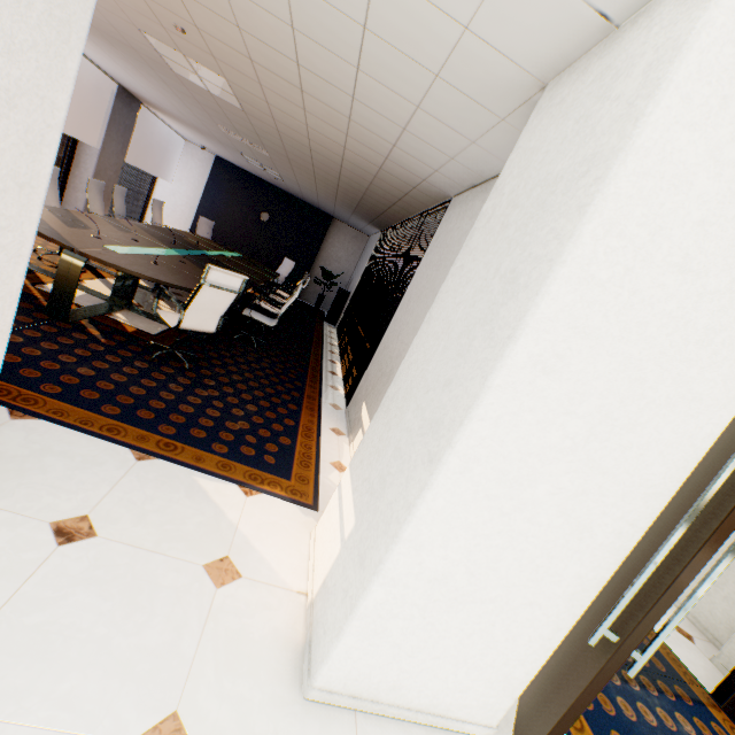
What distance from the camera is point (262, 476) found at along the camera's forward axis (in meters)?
2.87

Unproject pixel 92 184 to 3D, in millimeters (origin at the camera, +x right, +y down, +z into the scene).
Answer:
(-4412, -2938, 5895)

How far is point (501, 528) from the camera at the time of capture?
146cm

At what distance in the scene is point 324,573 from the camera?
2.00 m

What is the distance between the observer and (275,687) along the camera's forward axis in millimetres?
1587

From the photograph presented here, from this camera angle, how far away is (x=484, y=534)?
146cm

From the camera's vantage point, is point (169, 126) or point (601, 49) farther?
point (169, 126)

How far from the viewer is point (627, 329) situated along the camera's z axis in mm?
1271

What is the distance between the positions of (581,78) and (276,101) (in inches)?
145

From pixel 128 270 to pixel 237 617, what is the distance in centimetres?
335

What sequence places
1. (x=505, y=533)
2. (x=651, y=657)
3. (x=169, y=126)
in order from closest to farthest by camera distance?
(x=505, y=533), (x=651, y=657), (x=169, y=126)

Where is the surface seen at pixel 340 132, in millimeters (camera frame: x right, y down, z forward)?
(-301, -2624, 4105)

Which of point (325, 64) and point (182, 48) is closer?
point (325, 64)

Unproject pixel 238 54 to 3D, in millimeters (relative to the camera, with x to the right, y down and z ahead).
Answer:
(-1199, -2904, 3410)

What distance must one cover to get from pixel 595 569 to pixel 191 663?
1752mm

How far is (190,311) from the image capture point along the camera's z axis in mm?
3652

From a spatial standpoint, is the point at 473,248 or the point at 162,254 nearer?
the point at 473,248

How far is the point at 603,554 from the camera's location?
1.56 meters

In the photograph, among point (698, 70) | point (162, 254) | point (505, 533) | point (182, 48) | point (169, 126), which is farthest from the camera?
point (169, 126)

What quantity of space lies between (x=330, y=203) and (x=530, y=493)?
980 cm

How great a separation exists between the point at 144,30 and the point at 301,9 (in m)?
2.99

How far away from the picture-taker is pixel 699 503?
136 cm

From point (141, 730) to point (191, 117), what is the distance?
9.38 meters
